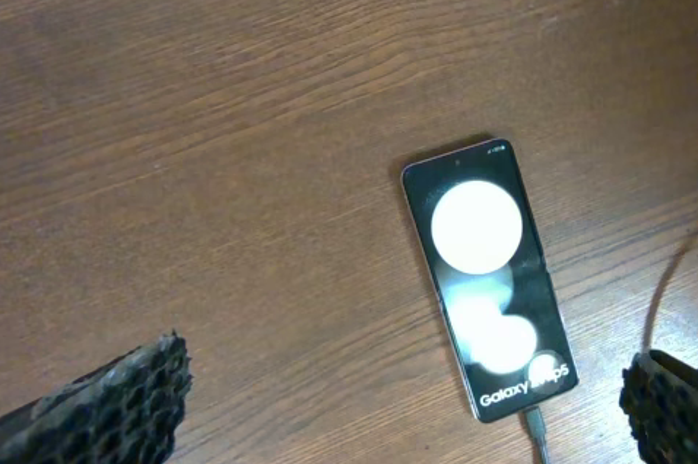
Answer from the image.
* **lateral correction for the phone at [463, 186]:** Right: 28 millimeters
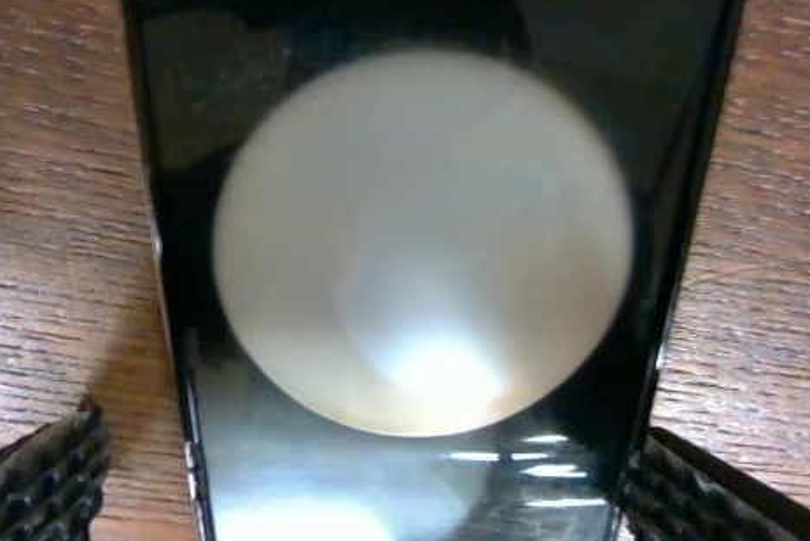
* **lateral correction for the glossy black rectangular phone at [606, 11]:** Right: 30 millimeters
